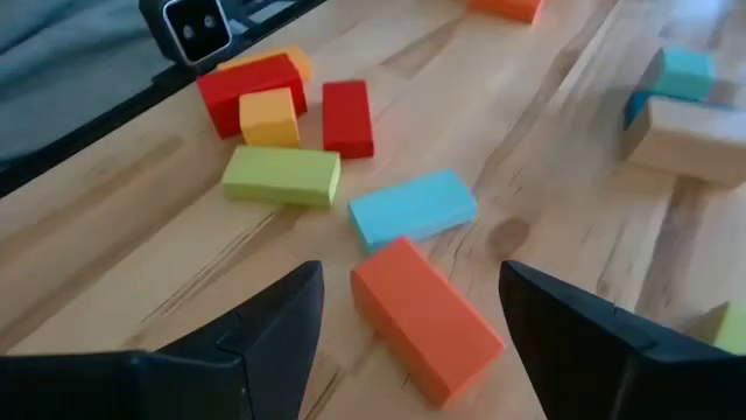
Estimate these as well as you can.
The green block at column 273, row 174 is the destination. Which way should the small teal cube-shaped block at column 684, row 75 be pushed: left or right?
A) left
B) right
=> A
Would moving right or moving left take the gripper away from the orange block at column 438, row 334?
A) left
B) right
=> A
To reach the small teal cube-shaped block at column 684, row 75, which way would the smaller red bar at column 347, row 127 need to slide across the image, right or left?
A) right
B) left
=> A
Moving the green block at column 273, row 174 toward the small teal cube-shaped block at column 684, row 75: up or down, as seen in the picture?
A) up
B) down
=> A
